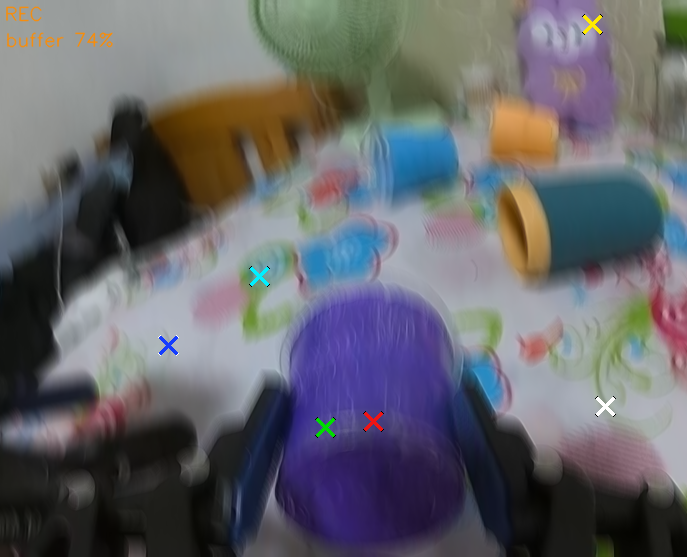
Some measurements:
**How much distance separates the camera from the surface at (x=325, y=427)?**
Around 4 inches.

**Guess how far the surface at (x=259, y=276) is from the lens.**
Around 13 inches.

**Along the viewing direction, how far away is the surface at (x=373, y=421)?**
Around 4 inches.

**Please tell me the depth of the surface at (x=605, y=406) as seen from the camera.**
Around 6 inches.

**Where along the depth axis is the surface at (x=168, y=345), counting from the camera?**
Around 11 inches.

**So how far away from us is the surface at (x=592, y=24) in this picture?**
Around 15 inches.

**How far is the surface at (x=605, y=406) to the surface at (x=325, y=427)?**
Around 6 inches.

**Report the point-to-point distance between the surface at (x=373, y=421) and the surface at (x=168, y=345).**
Around 9 inches.

